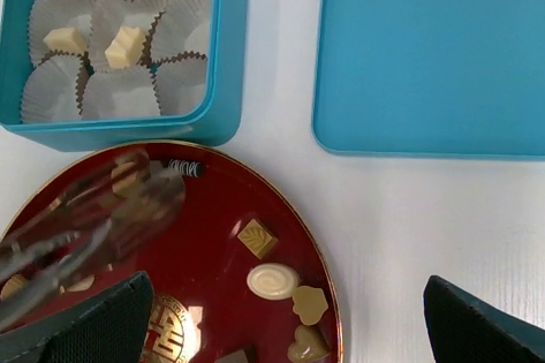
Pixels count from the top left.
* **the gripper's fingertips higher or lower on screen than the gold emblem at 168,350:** Higher
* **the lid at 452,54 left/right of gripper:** Right
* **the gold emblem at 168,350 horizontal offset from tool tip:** Left 0.094m
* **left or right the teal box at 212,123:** Left
